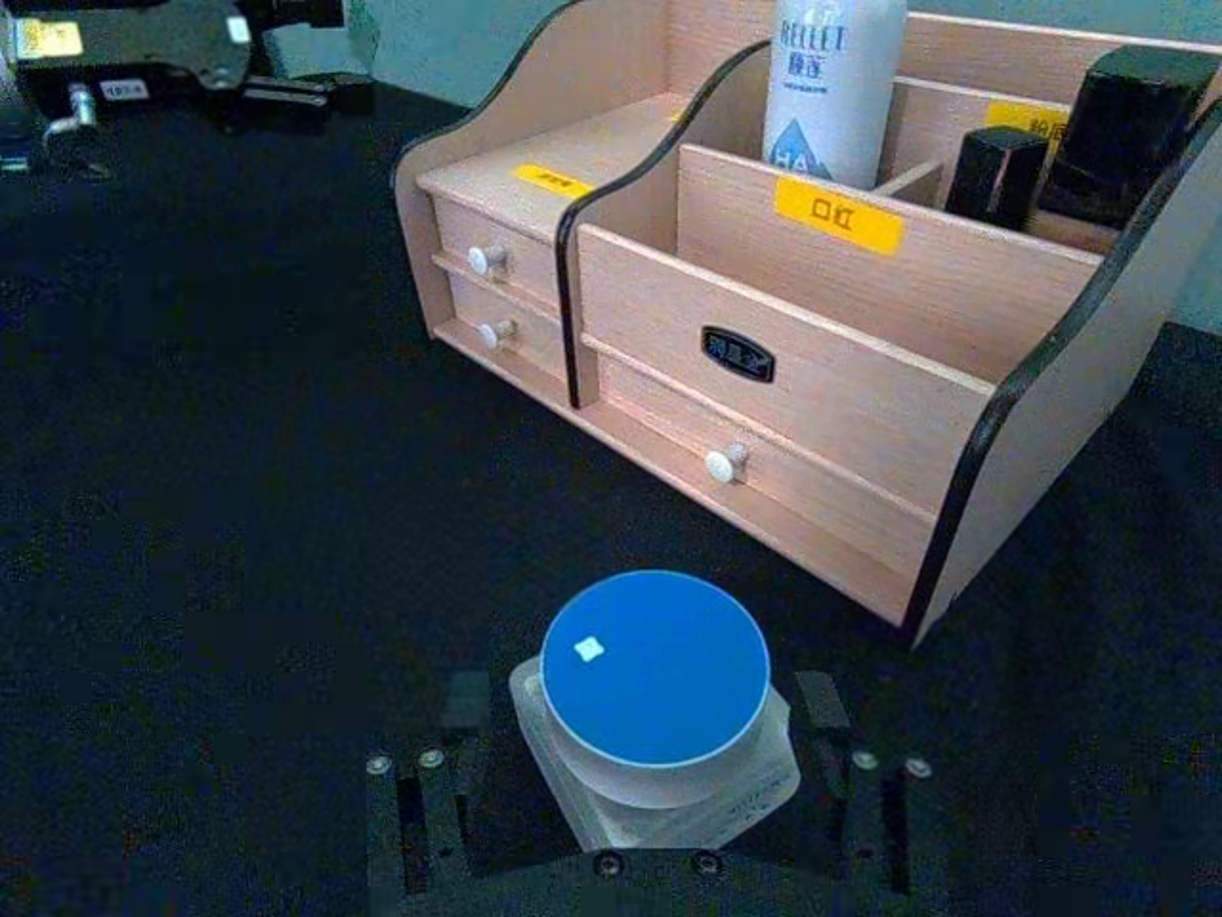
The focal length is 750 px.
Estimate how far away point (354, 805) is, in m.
0.209
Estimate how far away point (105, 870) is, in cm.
19.9
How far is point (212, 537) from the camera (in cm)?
29.1
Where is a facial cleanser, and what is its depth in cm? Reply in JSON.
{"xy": [831, 79], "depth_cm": 25.4}
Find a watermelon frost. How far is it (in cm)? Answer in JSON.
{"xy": [653, 669], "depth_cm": 17.9}
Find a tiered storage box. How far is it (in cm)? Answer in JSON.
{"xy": [802, 365], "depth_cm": 22.9}
